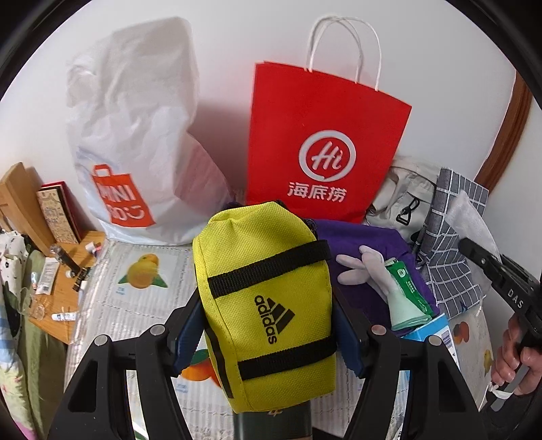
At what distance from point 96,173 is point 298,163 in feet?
0.896

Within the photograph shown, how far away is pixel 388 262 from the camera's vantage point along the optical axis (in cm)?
32.5

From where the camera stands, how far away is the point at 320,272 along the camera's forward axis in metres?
0.097

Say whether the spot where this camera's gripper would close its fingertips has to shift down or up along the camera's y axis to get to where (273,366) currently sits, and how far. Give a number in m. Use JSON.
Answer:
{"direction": "down", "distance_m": 0.026}

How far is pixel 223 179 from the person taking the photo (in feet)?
1.044

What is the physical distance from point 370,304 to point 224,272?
294 millimetres

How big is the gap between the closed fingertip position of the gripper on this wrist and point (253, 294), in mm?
41

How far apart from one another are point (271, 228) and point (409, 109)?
29.3cm

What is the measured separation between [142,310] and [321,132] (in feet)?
1.162

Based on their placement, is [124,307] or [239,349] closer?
[239,349]

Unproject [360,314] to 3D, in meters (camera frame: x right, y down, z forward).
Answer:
(0.041, 0.035, 0.082)

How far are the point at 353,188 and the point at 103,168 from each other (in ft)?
1.172

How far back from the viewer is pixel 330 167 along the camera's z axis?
28.8cm

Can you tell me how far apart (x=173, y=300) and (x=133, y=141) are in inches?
8.56

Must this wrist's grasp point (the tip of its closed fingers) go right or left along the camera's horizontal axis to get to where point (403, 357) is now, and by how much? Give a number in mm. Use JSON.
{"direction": "right", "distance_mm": 54}

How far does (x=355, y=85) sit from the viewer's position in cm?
19.5

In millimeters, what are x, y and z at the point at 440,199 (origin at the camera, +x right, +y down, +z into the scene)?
(314, -65, 279)

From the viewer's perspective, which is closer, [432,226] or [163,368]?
[163,368]

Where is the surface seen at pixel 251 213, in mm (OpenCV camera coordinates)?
(-8, -11, 101)

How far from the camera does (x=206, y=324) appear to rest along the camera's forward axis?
0.093 meters

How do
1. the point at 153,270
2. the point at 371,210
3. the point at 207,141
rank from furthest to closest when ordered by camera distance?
the point at 371,210, the point at 207,141, the point at 153,270

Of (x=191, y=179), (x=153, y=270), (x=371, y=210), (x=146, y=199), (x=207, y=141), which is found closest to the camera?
(x=146, y=199)

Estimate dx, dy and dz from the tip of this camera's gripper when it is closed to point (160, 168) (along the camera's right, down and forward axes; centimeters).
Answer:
(-11.3, -10.6, 6.0)

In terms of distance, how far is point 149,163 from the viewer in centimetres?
18.4

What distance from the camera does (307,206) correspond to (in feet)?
1.145

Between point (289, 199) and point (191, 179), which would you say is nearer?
point (191, 179)

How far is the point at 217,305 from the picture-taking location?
0.296ft
